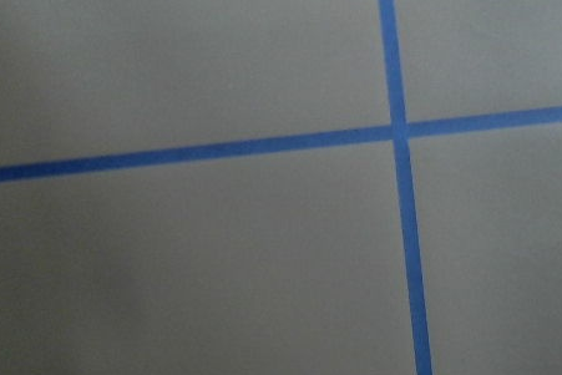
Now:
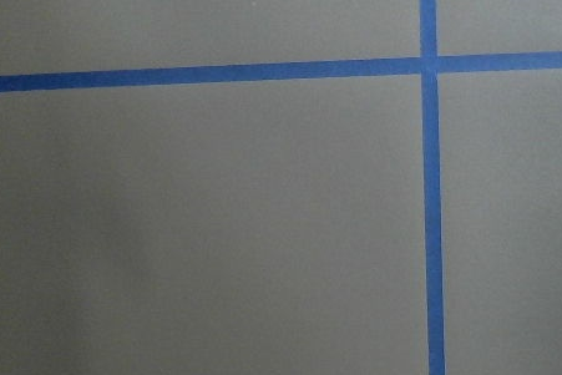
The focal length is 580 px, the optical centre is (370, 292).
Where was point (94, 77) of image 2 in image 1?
[84, 163]
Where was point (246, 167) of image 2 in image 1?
[232, 238]
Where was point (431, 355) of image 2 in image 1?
out of view
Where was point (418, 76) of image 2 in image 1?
[389, 142]
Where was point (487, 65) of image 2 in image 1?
[455, 128]
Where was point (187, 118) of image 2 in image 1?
[174, 196]
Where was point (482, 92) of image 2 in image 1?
[452, 153]
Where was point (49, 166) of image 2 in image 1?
[44, 249]
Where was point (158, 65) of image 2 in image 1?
[145, 148]
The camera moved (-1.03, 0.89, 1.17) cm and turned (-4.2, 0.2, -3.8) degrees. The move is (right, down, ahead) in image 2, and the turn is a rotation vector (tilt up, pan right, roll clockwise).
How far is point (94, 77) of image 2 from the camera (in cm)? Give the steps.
Same point in image 1: (84, 163)
Lens distortion: small
Without the rotation = (84, 163) rotated by (4.2, -0.2, 3.8) degrees = (86, 98)
Disparity in y = 98 - 77 = 21 px
Pixels from centre = 98 - 292 = -194 px
Depth = (focal length * move down - pixels from centre * move ahead) / disparity = (580 * 0.89 - (-194) * 1.17) / 21 = (516.2 - (-226.98)) / 21 = 743.18 / 21 = 35.4 cm
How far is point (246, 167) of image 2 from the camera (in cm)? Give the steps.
Same point in image 1: (232, 238)
Lens distortion: small
Without the rotation = (232, 238) rotated by (4.2, -0.2, 3.8) degrees = (234, 185)
Disparity in y = 185 - 167 = 18 px
Pixels from centre = 185 - 292 = -107 px
Depth = (focal length * move down - pixels from centre * move ahead) / disparity = (580 * 0.89 - (-107) * 1.17) / 18 = (516.2 - (-125.19)) / 18 = 641.39 / 18 = 35.6 cm
